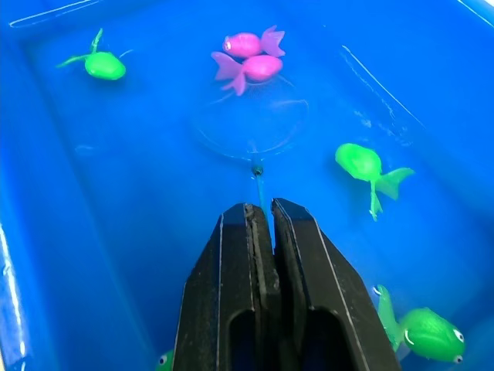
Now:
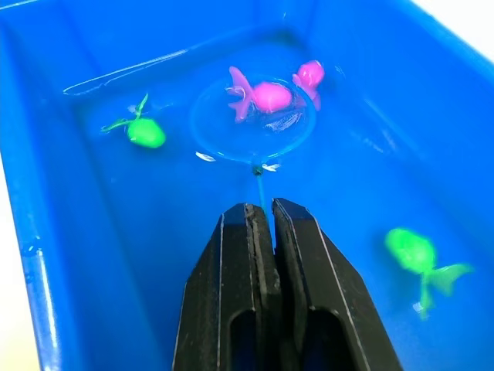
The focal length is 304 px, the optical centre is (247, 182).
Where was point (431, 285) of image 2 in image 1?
[378, 191]
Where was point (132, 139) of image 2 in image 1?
[90, 72]
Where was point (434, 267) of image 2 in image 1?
[381, 173]
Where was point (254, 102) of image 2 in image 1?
moved
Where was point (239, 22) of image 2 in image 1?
out of view
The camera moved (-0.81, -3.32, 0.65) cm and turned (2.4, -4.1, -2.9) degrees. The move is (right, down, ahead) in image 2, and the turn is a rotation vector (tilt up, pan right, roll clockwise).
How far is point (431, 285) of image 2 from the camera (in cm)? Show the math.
Match in image 1: (378, 191)
Lens distortion: small
With the camera's turn undone = (378, 191) rotated by (-2.4, 4.1, 2.9) degrees = (404, 212)
Disparity in y = 212 - 285 = -73 px
Pixels from centre = 212 - 182 = 30 px
Depth = (focal length * move down - pixels from centre * move ahead) / disparity = (304 * (-3.32) - 30 * 0.65) / (-73) = (-1009.28 - 19.5) / (-73) = -1028.78 / (-73) = 14.1 cm
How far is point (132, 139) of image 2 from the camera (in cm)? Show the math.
Match in image 1: (90, 72)
Lens distortion: small
With the camera's turn undone = (90, 72) rotated by (-2.4, 4.1, 2.9) degrees = (124, 83)
Disparity in y = 83 - 139 = -56 px
Pixels from centre = 83 - 182 = -99 px
Depth = (focal length * move down - pixels from centre * move ahead) / disparity = (304 * (-3.32) - (-99) * 0.65) / (-56) = (-1009.28 - (-64.35)) / (-56) = -944.93 / (-56) = 16.9 cm
